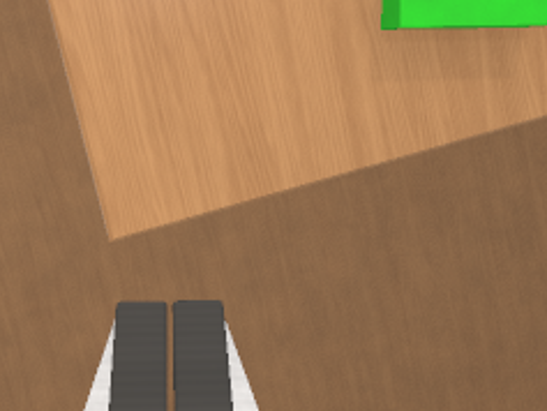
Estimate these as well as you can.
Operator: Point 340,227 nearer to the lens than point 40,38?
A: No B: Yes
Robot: A
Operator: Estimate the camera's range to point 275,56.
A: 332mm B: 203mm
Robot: A
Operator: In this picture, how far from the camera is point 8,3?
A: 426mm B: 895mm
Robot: B
